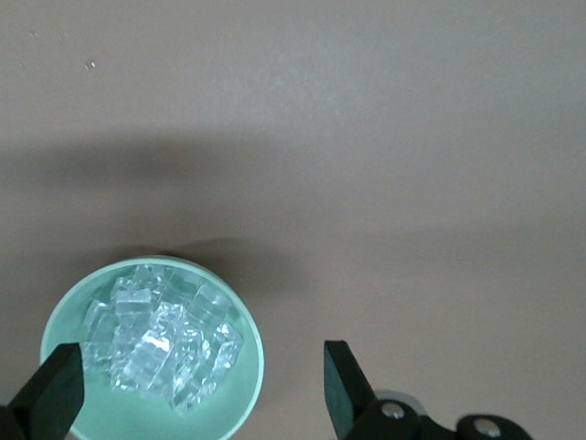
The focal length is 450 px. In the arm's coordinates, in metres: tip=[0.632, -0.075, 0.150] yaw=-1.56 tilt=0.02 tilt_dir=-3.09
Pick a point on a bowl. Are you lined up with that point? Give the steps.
Bowl: pixel (149, 437)
Spot straight below the gripper: (212, 264)
Error right in the image: about -0.043 m
Error up in the image: about -0.121 m
Image right, in the arm's axes = (cos(yaw), sin(yaw)) = (cos(-1.56), sin(-1.56)) = (0.011, -1.000)
Image up, in the arm's axes = (-sin(yaw), cos(yaw)) = (1.000, 0.011)
Move = error right * image right + error up * image up = -0.043 * (0.011, -1.000) + (-0.121) * (1.000, 0.011) = (-0.121, 0.042) m
Target = tip + move = (0.632, -0.075) + (-0.121, 0.042) = (0.511, -0.033) m
Distance to move = sqrt((-0.121)^2 + 0.042^2) = 0.128 m
Lined up (within 0.02 m)? 0.128 >= 0.02, so no
